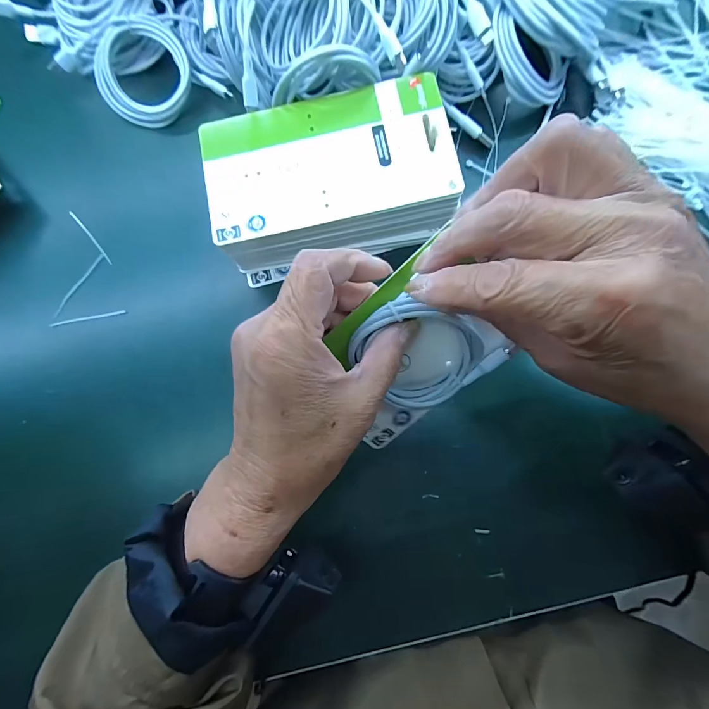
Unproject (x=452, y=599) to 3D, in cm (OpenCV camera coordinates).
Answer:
(7.0, 17.6, 25.7)

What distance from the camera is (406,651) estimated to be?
0.825 ft

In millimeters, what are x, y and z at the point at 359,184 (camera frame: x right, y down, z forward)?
(3, -120, 267)

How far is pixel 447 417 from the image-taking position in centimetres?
28.1

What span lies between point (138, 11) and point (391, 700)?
1.859 ft

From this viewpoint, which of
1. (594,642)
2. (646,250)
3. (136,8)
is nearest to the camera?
(646,250)

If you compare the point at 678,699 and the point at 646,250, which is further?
the point at 678,699

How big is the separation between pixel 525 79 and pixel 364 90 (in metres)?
0.126

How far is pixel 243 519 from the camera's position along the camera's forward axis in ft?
0.594

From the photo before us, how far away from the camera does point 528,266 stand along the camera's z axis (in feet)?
0.480

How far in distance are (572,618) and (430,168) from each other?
0.334m

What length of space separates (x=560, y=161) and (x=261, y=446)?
173 mm

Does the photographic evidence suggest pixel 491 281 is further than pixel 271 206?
No

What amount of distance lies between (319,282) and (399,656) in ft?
0.860

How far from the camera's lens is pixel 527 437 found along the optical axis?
0.273 metres

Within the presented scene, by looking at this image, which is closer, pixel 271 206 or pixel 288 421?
pixel 288 421

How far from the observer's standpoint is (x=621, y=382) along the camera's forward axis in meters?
0.153

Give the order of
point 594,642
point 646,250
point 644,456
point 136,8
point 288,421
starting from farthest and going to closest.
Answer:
point 136,8, point 594,642, point 644,456, point 288,421, point 646,250

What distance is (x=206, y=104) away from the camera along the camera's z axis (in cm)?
34.8

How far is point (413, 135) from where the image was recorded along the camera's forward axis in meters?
0.270

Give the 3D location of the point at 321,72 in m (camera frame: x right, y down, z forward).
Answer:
(-0.025, -0.208, 0.280)

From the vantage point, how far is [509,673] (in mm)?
233

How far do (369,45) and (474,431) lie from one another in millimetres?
297
